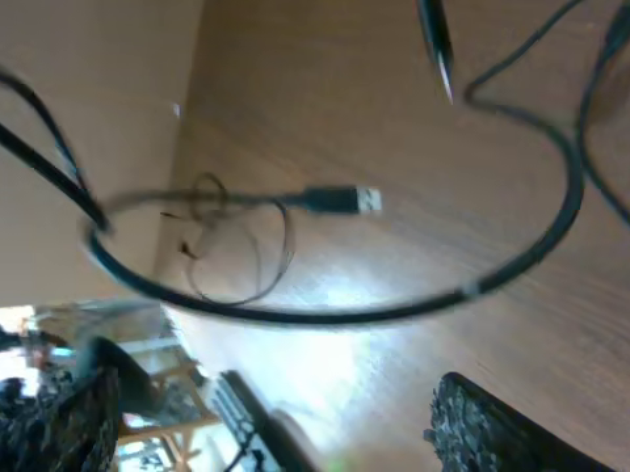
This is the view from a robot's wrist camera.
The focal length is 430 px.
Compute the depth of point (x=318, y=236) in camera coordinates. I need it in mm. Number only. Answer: 497
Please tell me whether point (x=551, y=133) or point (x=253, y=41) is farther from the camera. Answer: point (x=253, y=41)
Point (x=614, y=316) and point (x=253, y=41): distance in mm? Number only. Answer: 535
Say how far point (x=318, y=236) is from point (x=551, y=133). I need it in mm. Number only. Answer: 257
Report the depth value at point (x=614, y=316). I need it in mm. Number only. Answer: 286
